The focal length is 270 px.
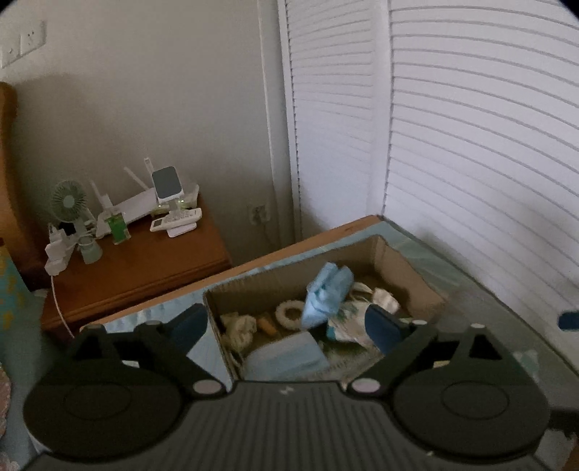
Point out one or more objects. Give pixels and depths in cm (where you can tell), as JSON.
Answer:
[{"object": "wooden nightstand", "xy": [145, 261], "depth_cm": 53.5}, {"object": "light blue cloth", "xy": [326, 290], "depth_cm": 27.9}, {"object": "open cardboard box", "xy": [416, 279], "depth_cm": 27.8}, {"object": "white ring", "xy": [290, 314]}]

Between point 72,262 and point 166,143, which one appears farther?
point 166,143

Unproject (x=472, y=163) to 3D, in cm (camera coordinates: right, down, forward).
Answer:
(26.2, -11.3, 29.8)

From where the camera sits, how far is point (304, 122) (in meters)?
0.745

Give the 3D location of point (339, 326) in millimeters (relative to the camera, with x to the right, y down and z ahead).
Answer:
(57, 87, 273)

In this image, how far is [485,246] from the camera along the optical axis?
12.52 inches

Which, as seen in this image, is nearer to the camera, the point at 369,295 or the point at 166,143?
the point at 369,295

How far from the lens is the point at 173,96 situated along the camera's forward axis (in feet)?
2.164

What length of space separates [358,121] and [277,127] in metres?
0.385

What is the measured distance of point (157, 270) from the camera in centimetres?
51.0

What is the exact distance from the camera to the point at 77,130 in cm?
55.9

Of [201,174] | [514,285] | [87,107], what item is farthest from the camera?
[201,174]

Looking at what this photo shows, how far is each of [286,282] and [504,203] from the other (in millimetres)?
311

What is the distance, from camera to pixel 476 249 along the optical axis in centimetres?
33.4

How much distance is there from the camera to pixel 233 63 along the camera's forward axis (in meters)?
0.684

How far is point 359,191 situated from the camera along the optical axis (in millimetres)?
617

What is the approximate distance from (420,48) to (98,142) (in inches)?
32.43

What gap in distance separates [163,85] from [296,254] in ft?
2.104
